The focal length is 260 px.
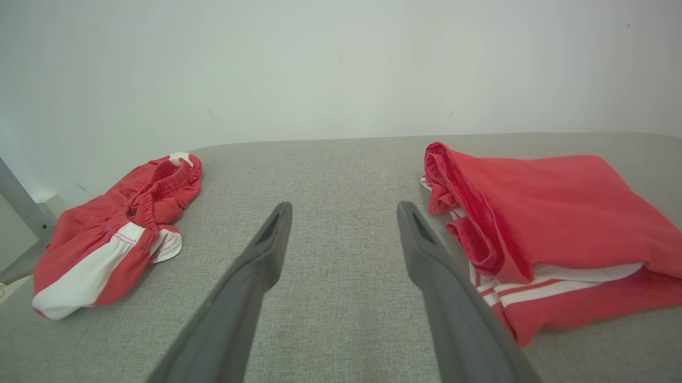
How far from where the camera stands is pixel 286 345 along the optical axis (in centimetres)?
18.1

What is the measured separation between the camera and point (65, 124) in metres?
0.618

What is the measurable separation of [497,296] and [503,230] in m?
0.053

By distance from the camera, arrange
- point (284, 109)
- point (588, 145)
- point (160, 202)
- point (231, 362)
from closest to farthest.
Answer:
point (231, 362), point (160, 202), point (588, 145), point (284, 109)

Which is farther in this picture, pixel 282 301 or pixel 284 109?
pixel 284 109

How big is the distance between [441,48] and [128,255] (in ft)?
2.177

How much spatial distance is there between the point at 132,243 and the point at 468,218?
11.28 inches

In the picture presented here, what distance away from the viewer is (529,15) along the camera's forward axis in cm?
53.1

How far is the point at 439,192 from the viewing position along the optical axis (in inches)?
10.00

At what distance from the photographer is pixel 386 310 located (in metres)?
0.196

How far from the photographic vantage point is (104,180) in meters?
0.700

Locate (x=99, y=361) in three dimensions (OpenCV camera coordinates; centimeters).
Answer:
(-17.7, 11.7, 17.5)

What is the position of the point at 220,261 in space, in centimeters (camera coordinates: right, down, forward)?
(-11.3, 5.5, 23.5)

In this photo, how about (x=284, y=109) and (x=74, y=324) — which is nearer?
(x=74, y=324)

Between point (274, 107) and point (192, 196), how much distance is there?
1.241 ft

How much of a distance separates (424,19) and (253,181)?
505mm

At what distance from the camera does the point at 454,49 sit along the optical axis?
1.854 ft

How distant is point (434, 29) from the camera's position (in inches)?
21.50

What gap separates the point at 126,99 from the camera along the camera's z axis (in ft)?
1.963

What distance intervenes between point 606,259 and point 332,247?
0.701ft

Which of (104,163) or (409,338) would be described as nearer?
(409,338)

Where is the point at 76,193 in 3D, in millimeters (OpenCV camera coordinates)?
(-783, -24, 718)

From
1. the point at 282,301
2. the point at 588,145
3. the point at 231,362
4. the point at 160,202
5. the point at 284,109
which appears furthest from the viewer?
the point at 284,109
